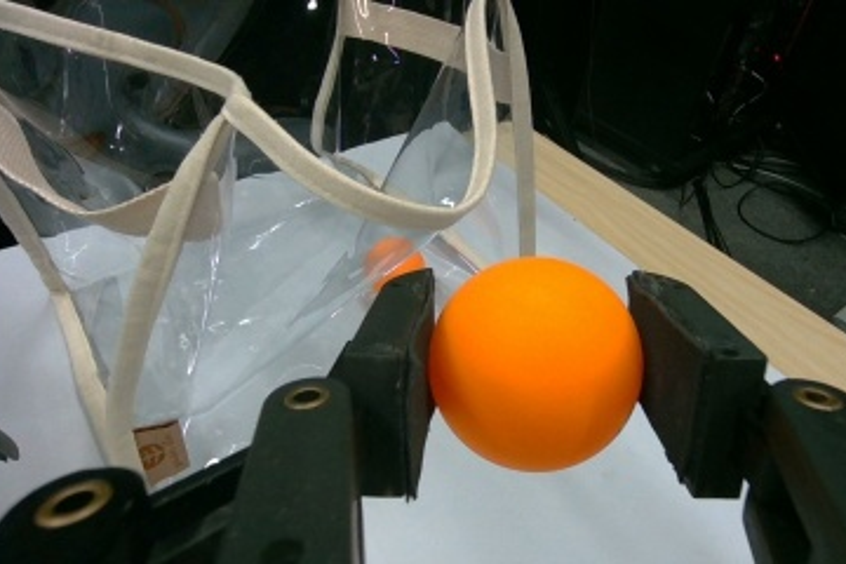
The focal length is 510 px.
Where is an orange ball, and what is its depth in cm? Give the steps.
Location: (534, 348)
Opposite edges: (534, 259), (534, 471)
Span in pixels = 471 − 259 = 212 px
Physical span ≈ 3.7 cm
Distance from the camera = focal length × physical span / span in pixels = 510 × 3.7 / 212 = 8.9 cm
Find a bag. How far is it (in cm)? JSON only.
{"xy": [203, 229], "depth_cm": 18.8}
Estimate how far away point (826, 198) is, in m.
1.513
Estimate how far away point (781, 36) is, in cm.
160.2
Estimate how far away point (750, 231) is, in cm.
149.0
